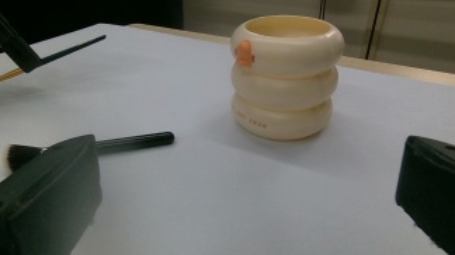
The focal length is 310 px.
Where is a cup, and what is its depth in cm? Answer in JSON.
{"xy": [287, 48], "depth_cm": 24.3}
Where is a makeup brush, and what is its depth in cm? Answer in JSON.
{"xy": [20, 154], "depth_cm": 26.4}
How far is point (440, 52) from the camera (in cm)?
129.3
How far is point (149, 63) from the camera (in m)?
0.480
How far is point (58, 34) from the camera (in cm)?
92.5
